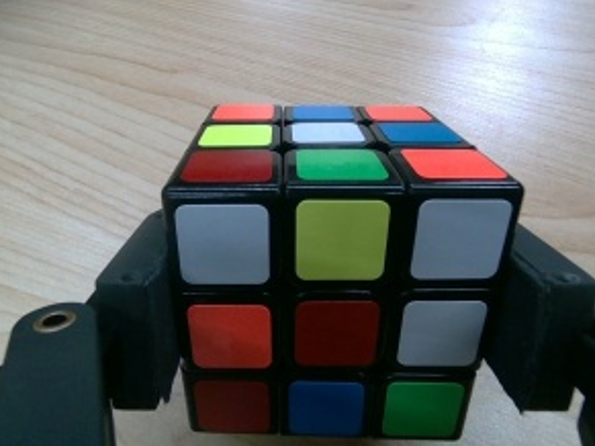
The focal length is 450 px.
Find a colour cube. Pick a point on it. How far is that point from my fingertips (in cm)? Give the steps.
Where the fingertips would meet: pixel (322, 232), depth: about 11.2 cm
Colour cube: pixel (336, 277), depth: about 7.2 cm
Ahead = object depth - fingertip depth = 7.2 - 11.2 = -4.0 cm
Right of the fingertips: about -0.1 cm
Down from the fingertips: about 0.5 cm
Straight-line distance = sqrt(ahead^2 + right^2 + down^2) = sqrt((-4.0)^2 + (-0.1)^2 + 0.5^2) = 4.0 cm
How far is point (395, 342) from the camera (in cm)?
7.7
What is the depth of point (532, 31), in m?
0.22
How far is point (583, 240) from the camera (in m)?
0.15
